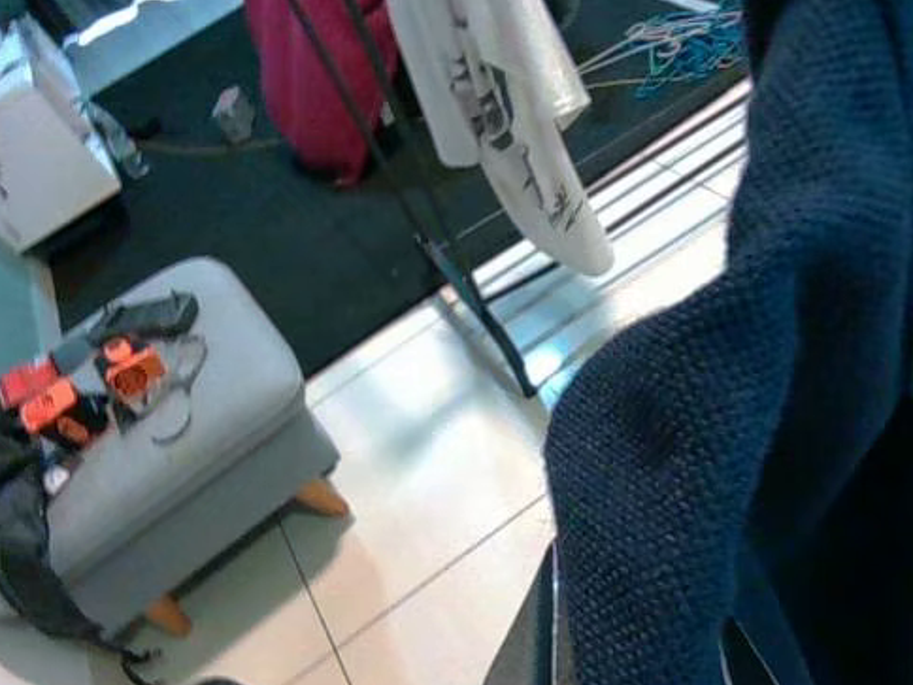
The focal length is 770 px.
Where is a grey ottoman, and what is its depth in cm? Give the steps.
Pixel: (148, 510)
Endpoints: (52, 539), (294, 359)
Span in the image = sqrt((294 - 52)^2 + (539 - 359)^2) = 302 px
Actual span ≈ 39.4 cm
Distance from the camera = focal length * actual span / span in the image = 770 * 39.4 / 302 = 100.5 cm
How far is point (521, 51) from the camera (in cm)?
100.8
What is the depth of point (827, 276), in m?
0.069
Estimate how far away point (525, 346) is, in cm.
148.9
